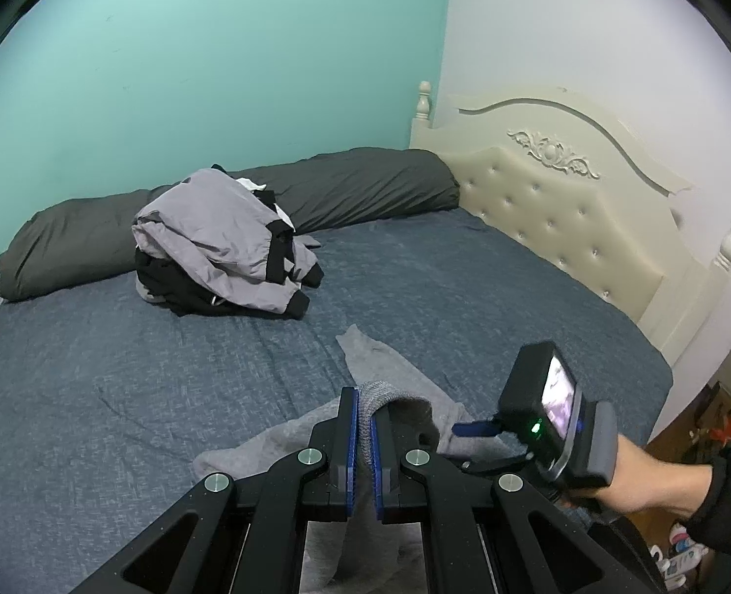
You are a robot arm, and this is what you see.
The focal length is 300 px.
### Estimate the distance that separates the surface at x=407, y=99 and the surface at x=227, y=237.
roughly 114.3 centimetres

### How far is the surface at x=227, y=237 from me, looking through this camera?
roughly 61.4 centimetres

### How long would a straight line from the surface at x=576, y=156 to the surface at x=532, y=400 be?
roughly 96.6 centimetres

